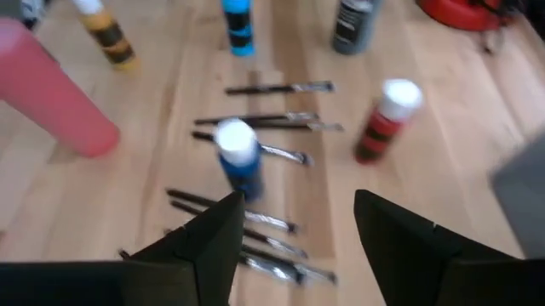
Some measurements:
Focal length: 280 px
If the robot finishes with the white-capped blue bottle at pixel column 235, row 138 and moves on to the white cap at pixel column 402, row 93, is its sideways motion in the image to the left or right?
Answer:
right
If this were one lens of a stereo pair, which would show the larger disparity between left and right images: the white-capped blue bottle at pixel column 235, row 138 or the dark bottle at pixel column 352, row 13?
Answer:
the white-capped blue bottle
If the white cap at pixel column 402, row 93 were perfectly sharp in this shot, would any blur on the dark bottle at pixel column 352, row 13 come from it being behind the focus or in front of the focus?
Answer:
behind the focus
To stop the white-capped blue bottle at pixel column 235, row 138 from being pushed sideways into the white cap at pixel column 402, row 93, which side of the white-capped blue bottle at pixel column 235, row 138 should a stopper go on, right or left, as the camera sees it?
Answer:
right
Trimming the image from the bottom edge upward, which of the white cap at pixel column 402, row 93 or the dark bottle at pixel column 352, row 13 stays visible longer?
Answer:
the dark bottle
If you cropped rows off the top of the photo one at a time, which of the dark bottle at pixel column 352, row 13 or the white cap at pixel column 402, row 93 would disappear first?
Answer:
the dark bottle
